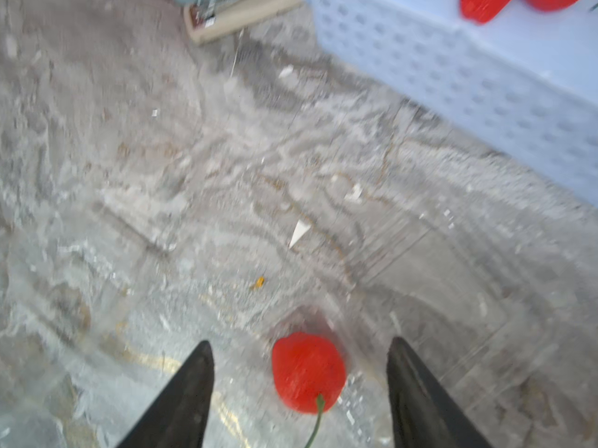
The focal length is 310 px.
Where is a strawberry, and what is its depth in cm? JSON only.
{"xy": [307, 368], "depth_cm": 17.1}
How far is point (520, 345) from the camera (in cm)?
18.8
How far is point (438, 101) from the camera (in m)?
0.229
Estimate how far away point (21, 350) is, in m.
0.230
